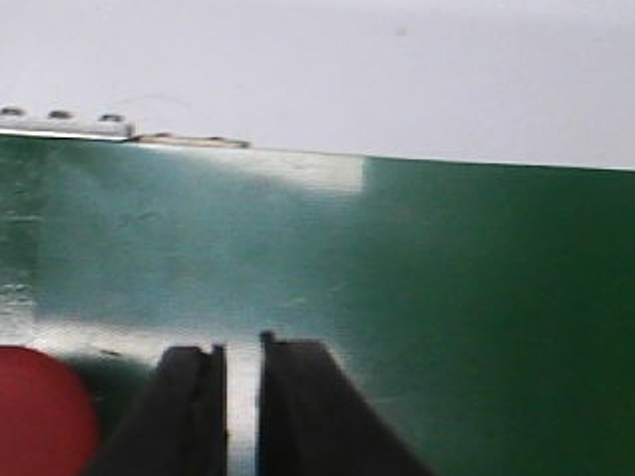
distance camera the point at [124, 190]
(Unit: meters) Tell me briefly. Estimated at 0.262 m.
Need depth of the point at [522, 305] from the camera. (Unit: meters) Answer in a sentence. That's 0.280 m.
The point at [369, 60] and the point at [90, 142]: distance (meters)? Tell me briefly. Straight line: 0.128 m.
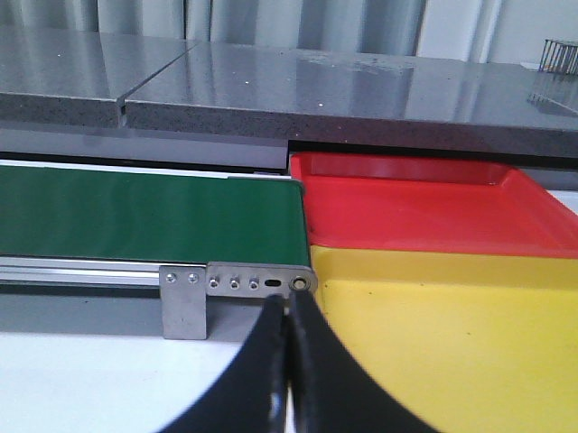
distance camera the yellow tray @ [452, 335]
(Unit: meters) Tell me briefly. Estimated at 0.367 m.
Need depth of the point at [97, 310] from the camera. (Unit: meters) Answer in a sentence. That's 0.371 m.
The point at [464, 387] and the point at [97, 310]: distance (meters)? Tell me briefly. Straight line: 0.292 m.
